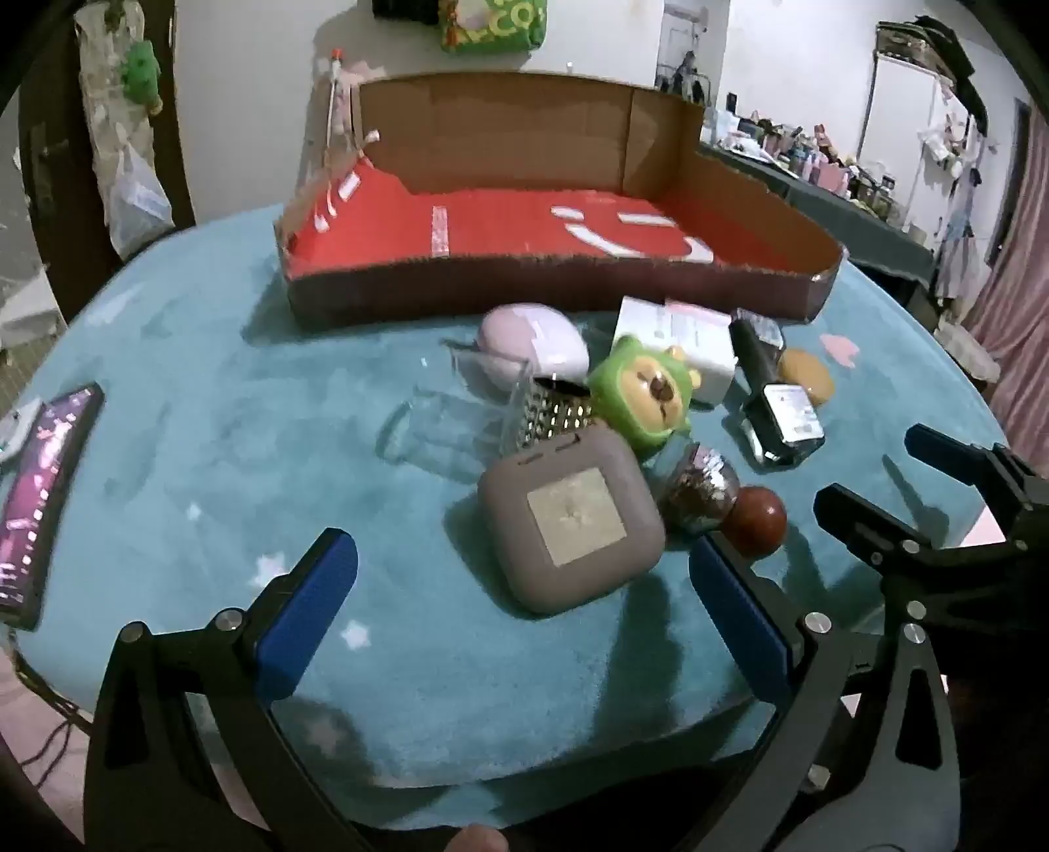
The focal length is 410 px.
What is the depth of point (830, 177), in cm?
113.8
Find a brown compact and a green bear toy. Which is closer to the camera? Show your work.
Brown compact: pixel (570, 507), depth ≈ 11.0 cm
Green bear toy: pixel (642, 388), depth ≈ 13.8 cm
Compare the depths: 11.0 < 13.8
Closer to the camera: brown compact
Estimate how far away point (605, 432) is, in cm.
11.9
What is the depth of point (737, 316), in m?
0.205
